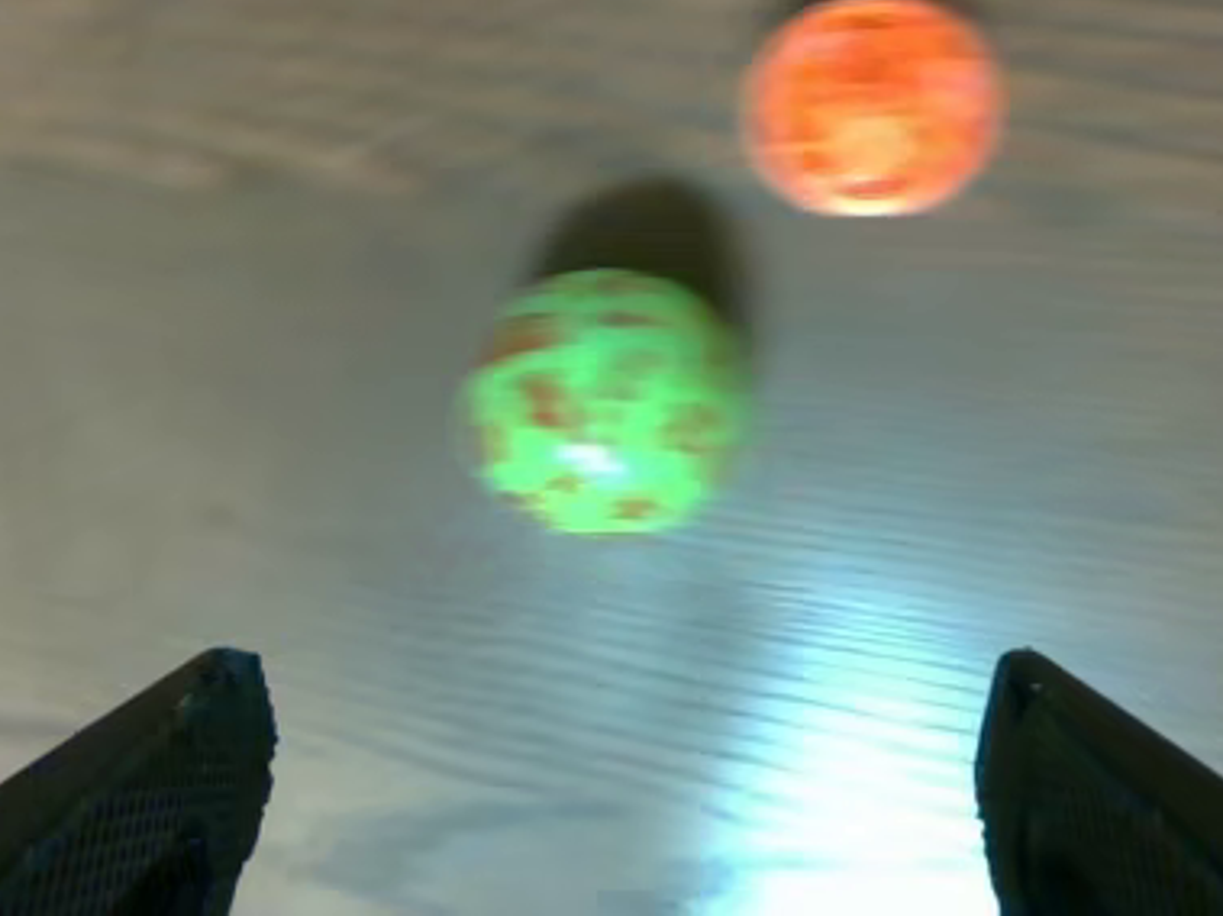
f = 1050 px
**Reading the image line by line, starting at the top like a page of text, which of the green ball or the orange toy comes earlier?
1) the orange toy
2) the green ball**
1) the orange toy

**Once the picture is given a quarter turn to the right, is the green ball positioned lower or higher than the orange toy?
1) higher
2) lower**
1) higher

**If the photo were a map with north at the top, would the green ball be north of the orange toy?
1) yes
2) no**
2) no

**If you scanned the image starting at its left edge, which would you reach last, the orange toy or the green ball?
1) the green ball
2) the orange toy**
2) the orange toy

